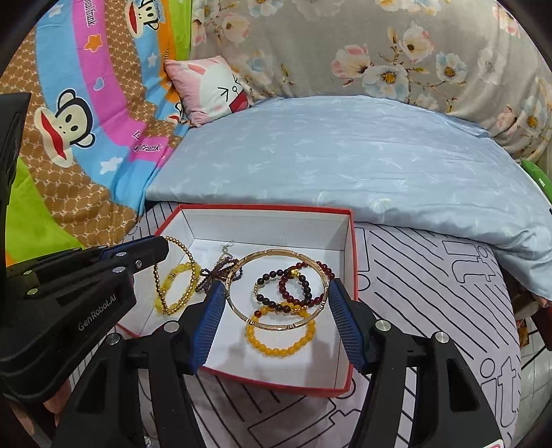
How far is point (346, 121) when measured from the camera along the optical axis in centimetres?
59.1

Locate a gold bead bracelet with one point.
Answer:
(172, 275)

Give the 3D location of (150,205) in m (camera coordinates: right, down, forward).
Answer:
(-0.291, -0.062, 0.428)

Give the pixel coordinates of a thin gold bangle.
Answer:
[276,256]

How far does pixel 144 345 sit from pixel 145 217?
392 millimetres

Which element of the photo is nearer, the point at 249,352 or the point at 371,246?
the point at 249,352

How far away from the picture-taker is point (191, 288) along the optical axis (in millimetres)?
243

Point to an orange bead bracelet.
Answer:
[279, 344]

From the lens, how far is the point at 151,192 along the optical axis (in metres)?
0.393

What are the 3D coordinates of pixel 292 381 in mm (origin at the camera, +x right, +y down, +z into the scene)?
(14, 134, 158)

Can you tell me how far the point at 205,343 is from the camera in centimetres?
7.9

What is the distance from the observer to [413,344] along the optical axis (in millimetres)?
64

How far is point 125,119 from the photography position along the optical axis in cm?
46.0

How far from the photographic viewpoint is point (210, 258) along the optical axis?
0.282 meters

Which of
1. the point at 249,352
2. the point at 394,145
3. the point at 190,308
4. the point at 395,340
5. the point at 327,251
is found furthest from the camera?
the point at 394,145

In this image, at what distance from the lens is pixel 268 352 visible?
0.179 meters

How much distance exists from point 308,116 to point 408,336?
73.5 centimetres

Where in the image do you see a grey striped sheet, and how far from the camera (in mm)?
(431, 275), 212 mm

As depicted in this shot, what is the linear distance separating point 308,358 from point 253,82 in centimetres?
111.8

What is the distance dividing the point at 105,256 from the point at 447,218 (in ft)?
1.268

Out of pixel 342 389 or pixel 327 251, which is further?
pixel 327 251
